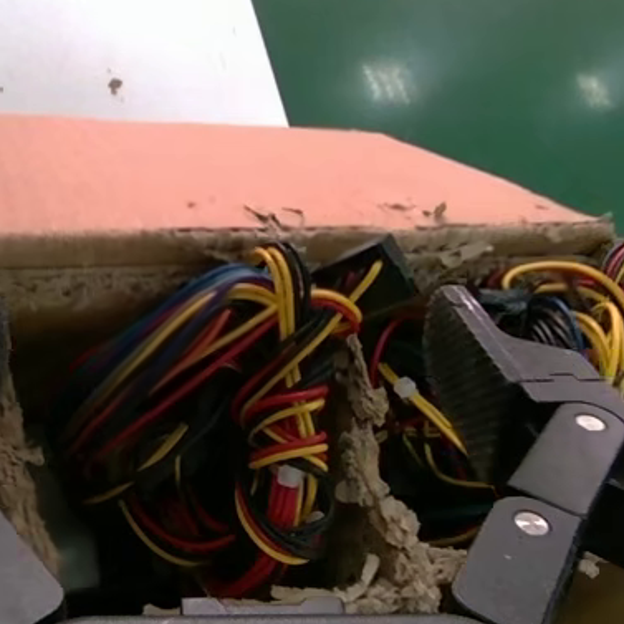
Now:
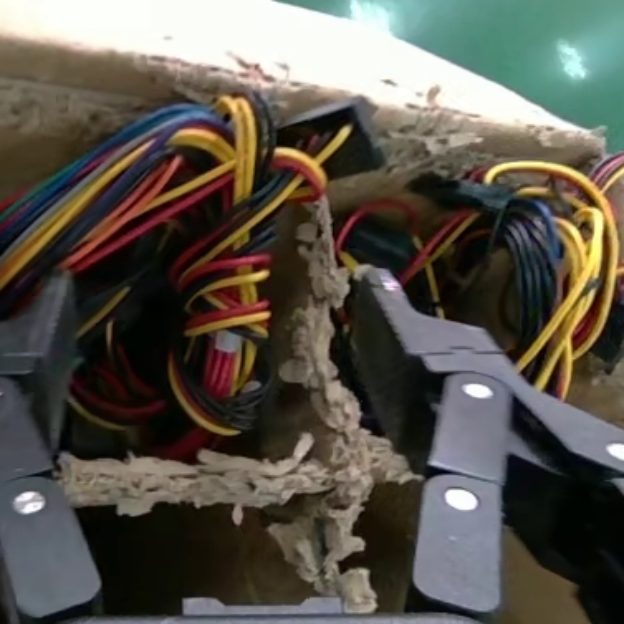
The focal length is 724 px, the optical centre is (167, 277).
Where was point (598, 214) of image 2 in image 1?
[614, 307]
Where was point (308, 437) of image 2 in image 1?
[373, 559]
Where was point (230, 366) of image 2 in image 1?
[293, 499]
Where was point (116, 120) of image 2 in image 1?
[155, 287]
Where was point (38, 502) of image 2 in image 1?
on the gripper
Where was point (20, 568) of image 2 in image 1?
on the gripper
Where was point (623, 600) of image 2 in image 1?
on the gripper
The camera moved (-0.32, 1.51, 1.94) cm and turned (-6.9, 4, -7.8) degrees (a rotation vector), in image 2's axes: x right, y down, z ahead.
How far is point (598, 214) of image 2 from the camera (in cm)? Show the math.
Same point in image 1: (614, 307)
Lens distortion: small
Without the rotation = (614, 307) rotated by (6.9, -4, 7.8) degrees = (544, 275)
Parallax in y = 275 - 214 = 61 px
Pixels from centre = 275 - 277 = -2 px
Depth = (focal length · move down - pixels from centre · move ahead) / parallax = (724 · 1.51 - (-2) · 1.94) / 61 = (1093.24 - (-3.88)) / 61 = 1097.12 / 61 = 18.0 cm
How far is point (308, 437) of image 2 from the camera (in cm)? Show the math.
Same point in image 1: (373, 559)
Lens distortion: small
Without the rotation = (373, 559) rotated by (6.9, -4, 7.8) degrees = (280, 480)
Parallax in y = 480 - 437 = 43 px
Pixels from centre = 480 - 277 = 203 px
Depth = (focal length · move down - pixels from centre · move ahead) / parallax = (724 · 1.51 - 203 · 1.94) / 43 = (1093.24 - 393.82) / 43 = 699.42 / 43 = 16.3 cm
